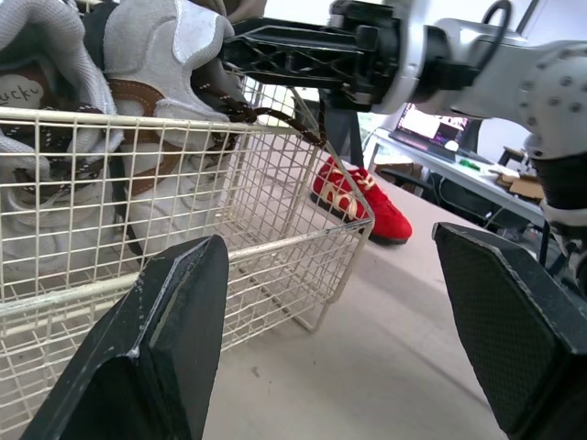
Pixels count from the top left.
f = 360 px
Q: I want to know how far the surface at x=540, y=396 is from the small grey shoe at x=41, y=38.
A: approx. 18.8 cm
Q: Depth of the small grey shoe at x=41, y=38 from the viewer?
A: approx. 13.9 cm
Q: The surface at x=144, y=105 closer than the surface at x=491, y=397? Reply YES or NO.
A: NO
